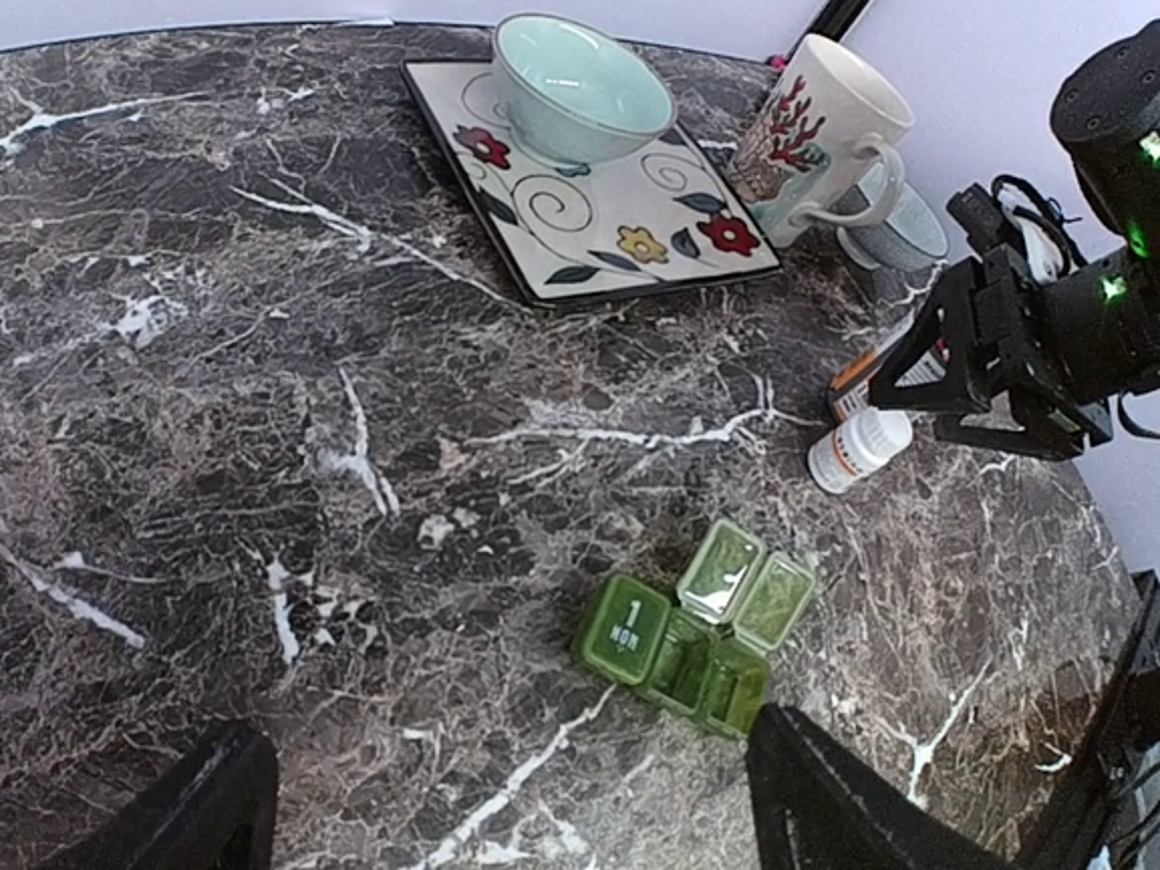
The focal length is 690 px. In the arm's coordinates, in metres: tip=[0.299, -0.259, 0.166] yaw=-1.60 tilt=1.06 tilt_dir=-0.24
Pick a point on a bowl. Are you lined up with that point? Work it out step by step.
Bowl: at (576, 65)
Where the gripper would land if lowered vertically: (358, 782)
Offset right in the image: about 0.087 m
Offset up in the image: about 0.399 m
Image right, in the arm's axes = (cos(yaw), sin(yaw)) = (cos(-1.60), sin(-1.60)) = (-0.029, -1.000)
Image up, in the arm's axes = (-sin(yaw), cos(yaw)) = (1.000, -0.029)
Move = offset right * image right + offset up * image up = 0.087 * (-0.029, -1.000) + 0.399 * (1.000, -0.029) = (0.396, -0.099) m
Goal = tip + move = (0.299, -0.259) + (0.396, -0.099) = (0.695, -0.358) m
Distance to move = sqrt(0.396^2 + (-0.099)^2) = 0.408 m
Lined up (within 0.02 m)? 0.408 >= 0.02, so no
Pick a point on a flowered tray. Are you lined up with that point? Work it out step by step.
Flowered tray: at (647, 224)
Where the gripper would land if lowered vertically: (358, 782)
Offset right in the image: about 0.146 m
Offset up in the image: about 0.311 m
Image right, in the arm's axes = (cos(yaw), sin(yaw)) = (cos(-1.60), sin(-1.60)) = (-0.029, -1.000)
Image up, in the arm's axes = (-sin(yaw), cos(yaw)) = (1.000, -0.029)
Move = offset right * image right + offset up * image up = 0.146 * (-0.029, -1.000) + 0.311 * (1.000, -0.029) = (0.307, -0.155) m
Goal = tip + move = (0.299, -0.259) + (0.307, -0.155) = (0.606, -0.414) m
Distance to move = sqrt(0.307^2 + (-0.155)^2) = 0.344 m
Lined up (within 0.02 m)? 0.344 >= 0.02, so no
